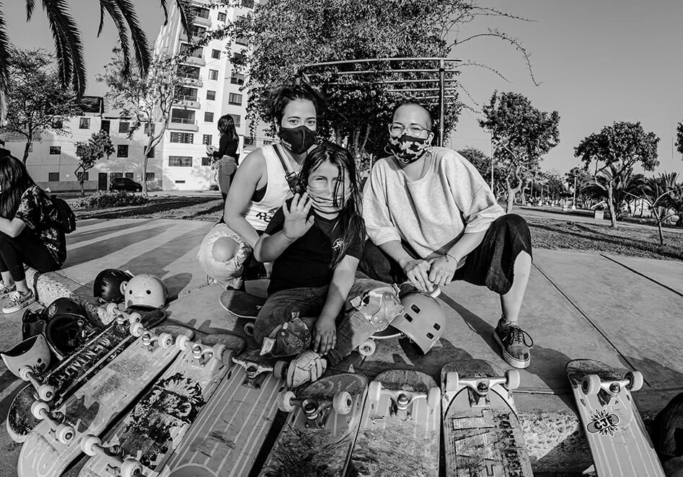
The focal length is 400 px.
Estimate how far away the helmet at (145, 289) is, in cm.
336.7
